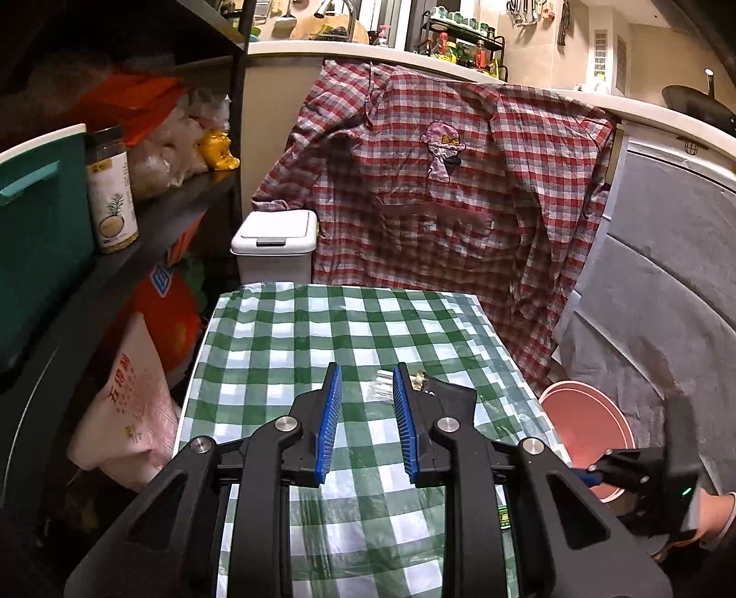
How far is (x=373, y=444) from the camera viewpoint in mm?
276

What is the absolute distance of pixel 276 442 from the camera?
0.223 ft

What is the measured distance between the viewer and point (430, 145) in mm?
622

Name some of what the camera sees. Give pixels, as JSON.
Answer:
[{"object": "small green light", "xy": [687, 491]}]

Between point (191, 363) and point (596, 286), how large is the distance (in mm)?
890

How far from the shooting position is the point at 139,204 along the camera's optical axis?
0.365 metres

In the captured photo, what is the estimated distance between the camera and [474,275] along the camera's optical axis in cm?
75.0

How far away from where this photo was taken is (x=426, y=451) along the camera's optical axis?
0.223 feet

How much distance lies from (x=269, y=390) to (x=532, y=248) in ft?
1.971

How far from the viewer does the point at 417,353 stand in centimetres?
40.1

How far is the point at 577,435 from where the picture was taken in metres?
0.423

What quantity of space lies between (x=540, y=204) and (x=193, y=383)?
69.5cm

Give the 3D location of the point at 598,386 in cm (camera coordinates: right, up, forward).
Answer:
(49.0, -18.5, 43.4)

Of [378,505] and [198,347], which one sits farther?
[198,347]

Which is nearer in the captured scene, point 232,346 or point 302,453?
point 302,453

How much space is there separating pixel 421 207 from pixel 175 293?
619 millimetres

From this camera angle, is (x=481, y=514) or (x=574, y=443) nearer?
(x=481, y=514)

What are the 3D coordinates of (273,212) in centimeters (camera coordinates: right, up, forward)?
(-25.6, 23.5, 70.9)
